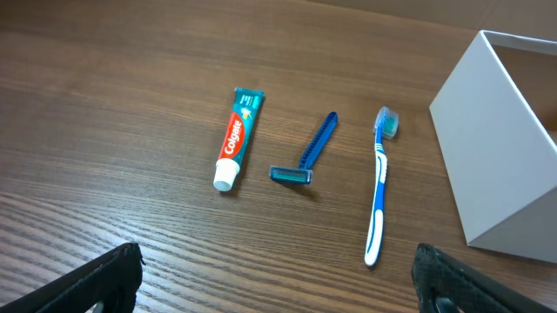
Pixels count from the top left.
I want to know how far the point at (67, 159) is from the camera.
I'd say 0.260 meters.
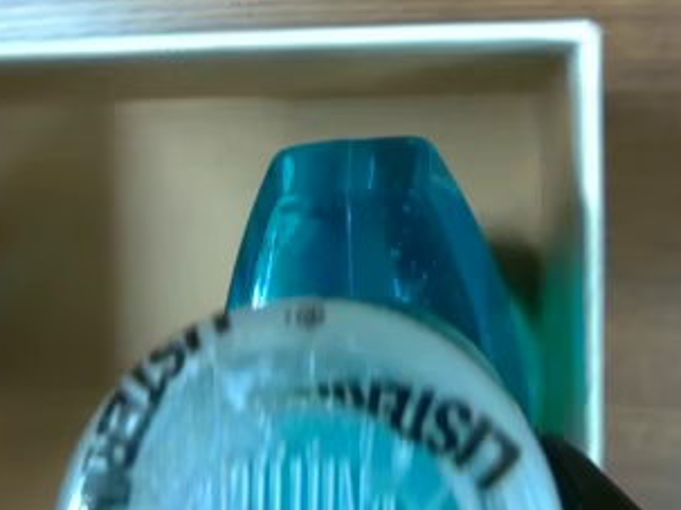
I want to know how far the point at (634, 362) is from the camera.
I'd say 0.216 meters.
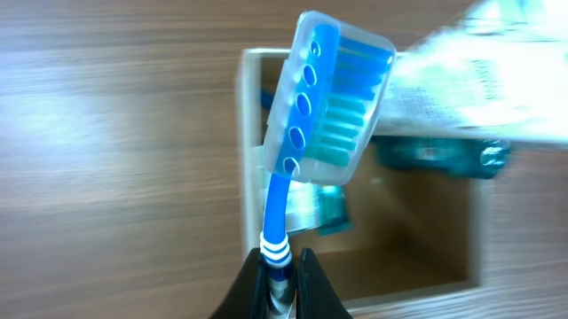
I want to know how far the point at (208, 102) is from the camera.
I'd say 0.276 meters.
